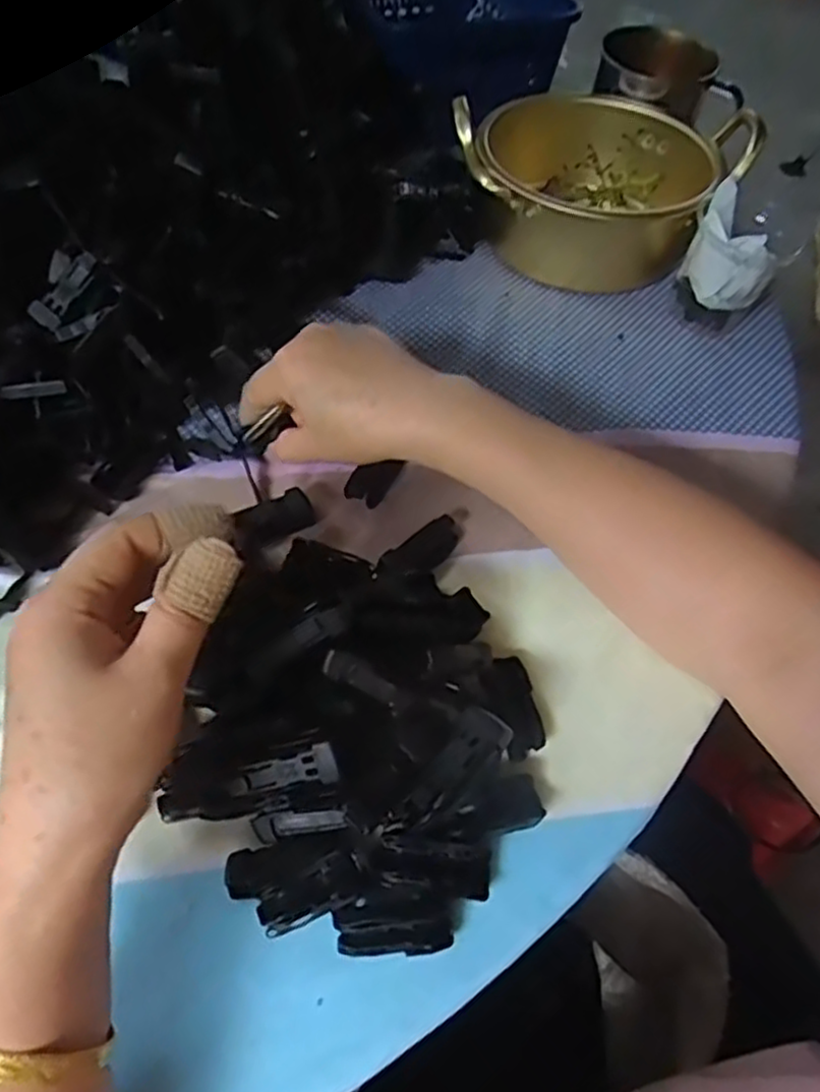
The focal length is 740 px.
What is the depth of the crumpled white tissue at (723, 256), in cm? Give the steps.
Opposite edges: (737, 186), (690, 288)
True size ≈ 7.3 cm
Size in the image = √((737 - 690)² + (288 - 186)²) = 112 px
Depth = focal length × true size / size in the image = 740 × 7.3 / 112 = 48.2 cm
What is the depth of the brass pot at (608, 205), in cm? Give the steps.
Opposite edges: (452, 121), (766, 136)
True size ≈ 22.9 cm
Size in the image = √((766 - 452)² + (136 - 121)²) = 314 px
Depth = focal length × true size / size in the image = 740 × 22.9 / 314 = 54.0 cm
